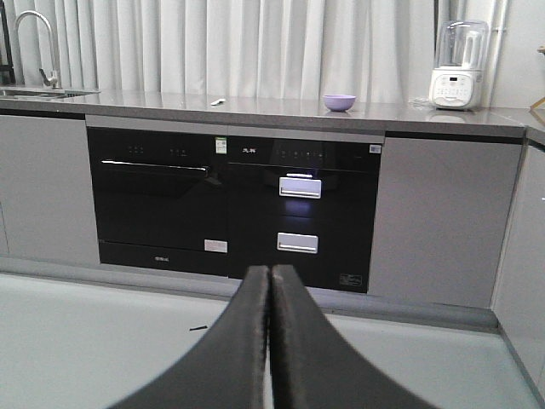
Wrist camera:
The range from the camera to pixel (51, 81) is 2162 mm.
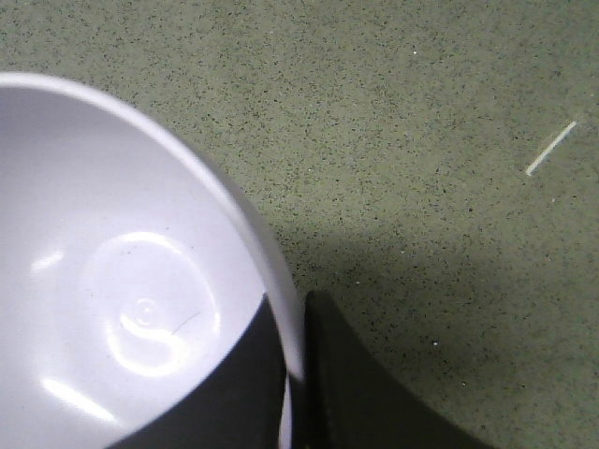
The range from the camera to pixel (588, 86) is 448 mm.
